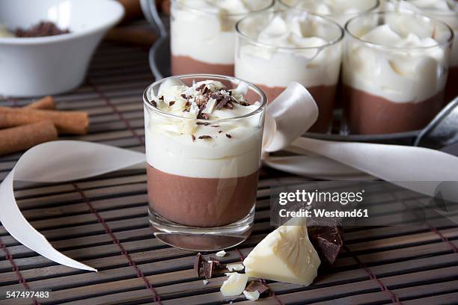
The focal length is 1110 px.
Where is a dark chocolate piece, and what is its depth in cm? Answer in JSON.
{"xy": [326, 241], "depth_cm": 56.7}
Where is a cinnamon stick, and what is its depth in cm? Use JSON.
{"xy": [43, 104], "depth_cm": 71.6}
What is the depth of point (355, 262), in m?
0.58
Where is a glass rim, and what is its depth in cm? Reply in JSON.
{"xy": [206, 76], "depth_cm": 60.3}
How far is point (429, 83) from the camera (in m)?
0.67
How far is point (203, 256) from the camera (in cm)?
57.5
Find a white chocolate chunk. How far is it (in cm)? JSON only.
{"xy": [284, 256], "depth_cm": 55.2}
